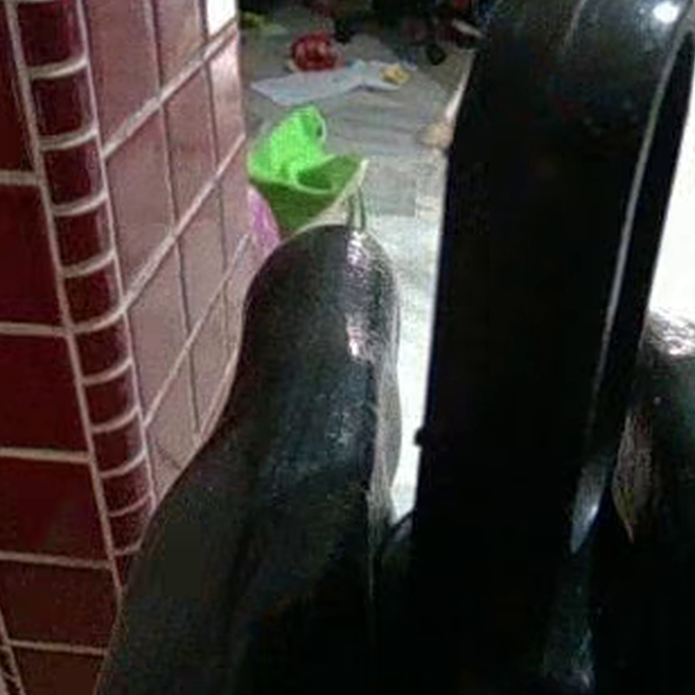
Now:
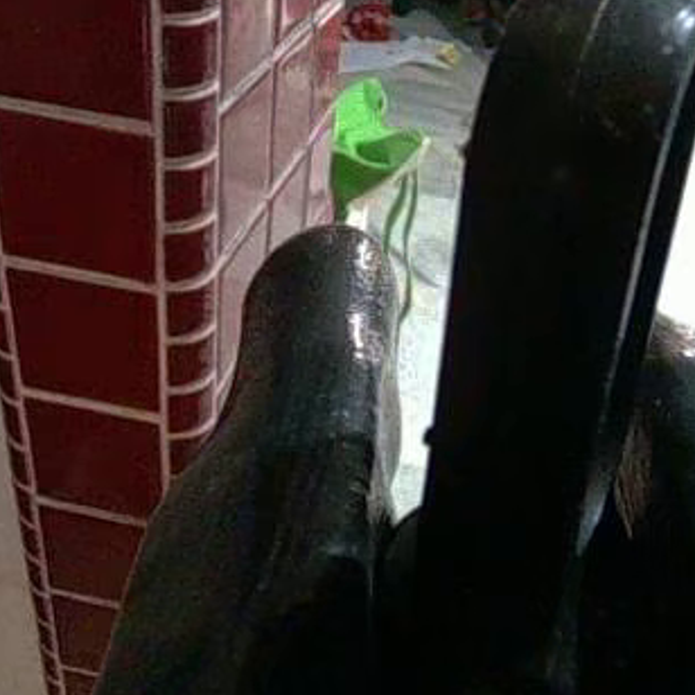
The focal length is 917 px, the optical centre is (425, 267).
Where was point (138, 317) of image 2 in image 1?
[51, 361]
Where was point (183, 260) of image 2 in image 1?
[87, 301]
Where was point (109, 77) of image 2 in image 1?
out of view
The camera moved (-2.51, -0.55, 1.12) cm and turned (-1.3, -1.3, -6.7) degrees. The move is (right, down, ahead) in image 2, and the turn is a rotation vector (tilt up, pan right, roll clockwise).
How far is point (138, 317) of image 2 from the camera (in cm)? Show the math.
In image 1: (51, 361)
Lens distortion: small
Corrected for the turn = (51, 361) rotated by (1.3, 1.3, 6.7) degrees = (68, 297)
Shift in x = 68 - 138 = -70 px
Pixels from centre = 68 - 425 = -357 px
Depth = (focal length × move right - pixels from centre × move ahead) / shift = (917 × (-2.51) - (-357) × 1.12) / (-70) = (-2301.67 - (-399.84)) / (-70) = -1901.83 / (-70) = 27.2 cm
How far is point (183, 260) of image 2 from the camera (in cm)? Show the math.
In image 1: (87, 301)
Lens distortion: small
Corrected for the turn = (87, 301) rotated by (1.3, 1.3, 6.7) degrees = (110, 242)
Shift in x = 110 - 183 = -73 px
Pixels from centre = 110 - 425 = -315 px
Depth = (focal length × move right - pixels from centre × move ahead) / shift = (917 × (-2.51) - (-315) × 1.12) / (-73) = (-2301.67 - (-352.8)) / (-73) = -1948.87 / (-73) = 26.7 cm
